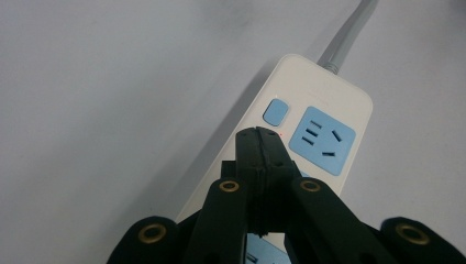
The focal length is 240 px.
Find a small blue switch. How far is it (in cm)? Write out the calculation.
Location: (275, 113)
Opposite edges: (267, 108), (284, 117)
Size in the image = sqrt((284 - 267)**2 + (117 - 108)**2) = 19 px
Physical size ~ 1.1 cm
Distance = focal length * physical size / size in the image = 240 * 1.1 / 19 = 13.9 cm
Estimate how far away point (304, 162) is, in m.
0.138
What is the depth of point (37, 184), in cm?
14.3
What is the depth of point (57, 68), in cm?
17.2
